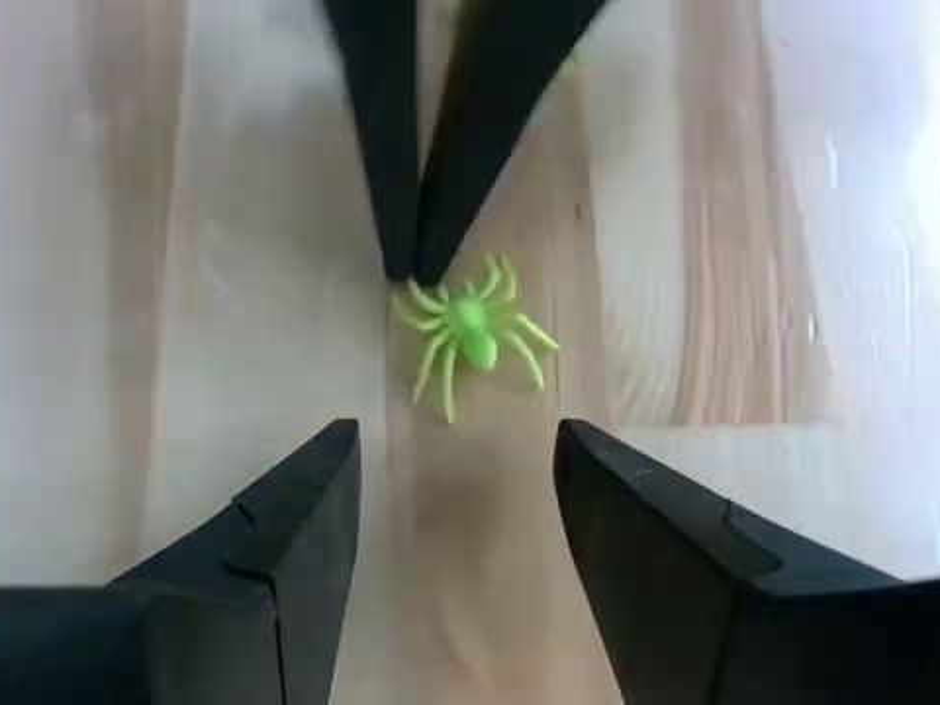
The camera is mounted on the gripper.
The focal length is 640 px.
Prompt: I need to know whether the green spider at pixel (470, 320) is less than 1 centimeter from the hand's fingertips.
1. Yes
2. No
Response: 2.

